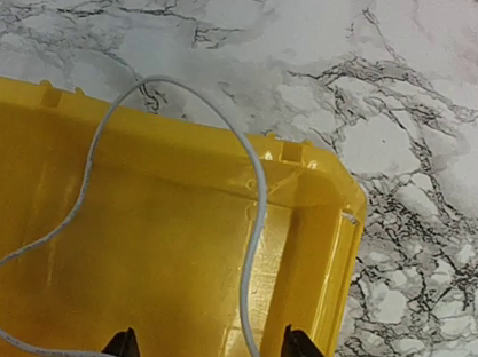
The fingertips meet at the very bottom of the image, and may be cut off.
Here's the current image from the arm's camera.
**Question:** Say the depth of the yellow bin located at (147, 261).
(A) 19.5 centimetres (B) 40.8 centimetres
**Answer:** A

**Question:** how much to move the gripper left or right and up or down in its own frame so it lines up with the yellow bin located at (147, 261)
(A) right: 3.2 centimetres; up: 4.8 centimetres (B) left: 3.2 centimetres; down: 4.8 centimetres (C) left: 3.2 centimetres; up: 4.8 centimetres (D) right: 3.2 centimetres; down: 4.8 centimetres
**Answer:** B

